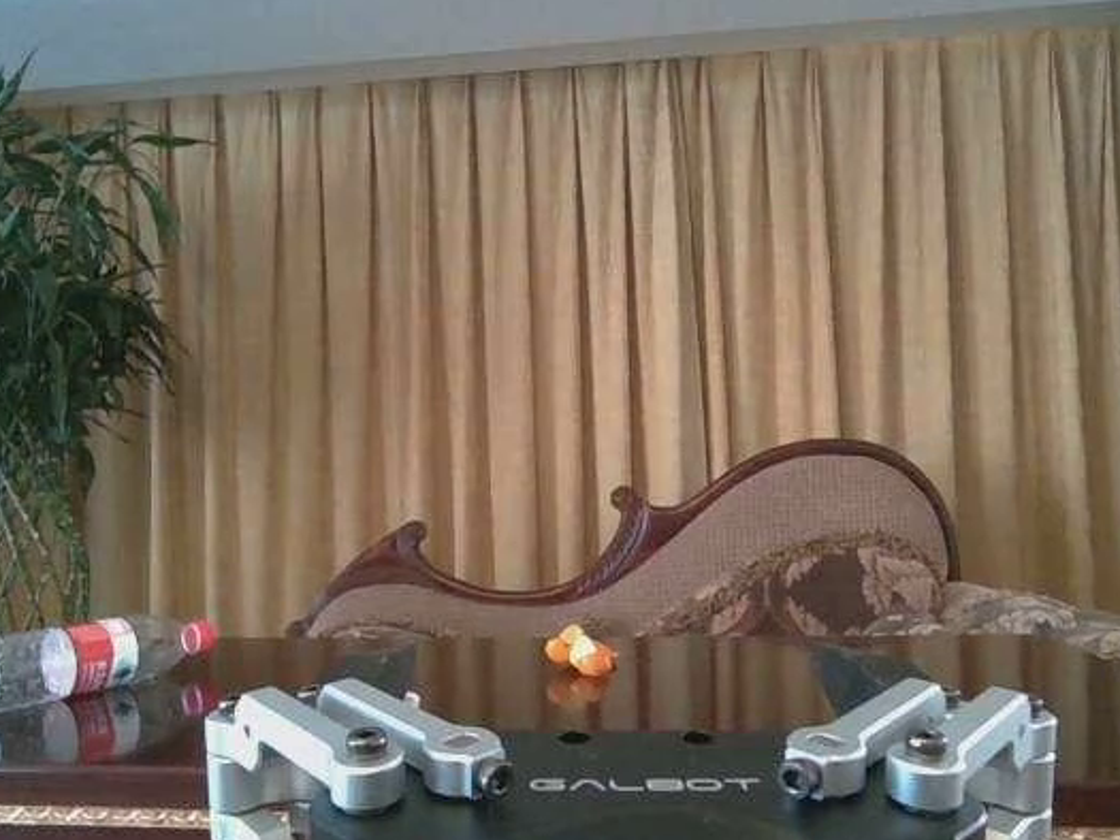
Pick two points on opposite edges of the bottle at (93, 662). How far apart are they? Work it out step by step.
Physical size ~ 6.0 cm
Endpoints: (87, 623), (98, 689)
Apparent size = sqrt((98 - 87)**2 + (689 - 623)**2) = 67 px
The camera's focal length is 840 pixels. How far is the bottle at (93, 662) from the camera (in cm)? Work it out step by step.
Depth = focal length * physical size / apparent size = 840 * 6.0 / 67 = 75.2 cm
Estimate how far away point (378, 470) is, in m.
2.80
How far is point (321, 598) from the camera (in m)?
2.23
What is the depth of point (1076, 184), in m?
2.59
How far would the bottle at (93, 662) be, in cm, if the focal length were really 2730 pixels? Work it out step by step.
Depth = focal length * physical size / apparent size = 2730 * 6.0 / 67 = 244.5 cm
